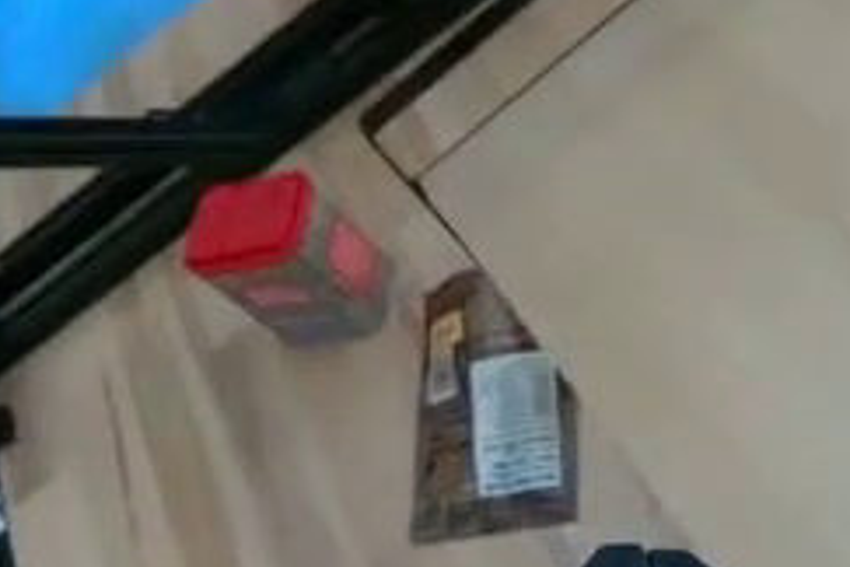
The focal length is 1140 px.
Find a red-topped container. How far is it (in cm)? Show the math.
Position in the image: (285, 253)
Endpoints: (207, 192), (382, 320)
Span in pixels = sqrt((382 - 207)^2 + (320 - 192)^2) = 217 px
Actual span ≈ 10.2 cm
Depth = focal length * actual span / span in pixels = 1140 * 10.2 / 217 = 53.6 cm
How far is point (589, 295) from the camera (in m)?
0.335
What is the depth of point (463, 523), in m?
0.497
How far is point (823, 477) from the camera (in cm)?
28.1
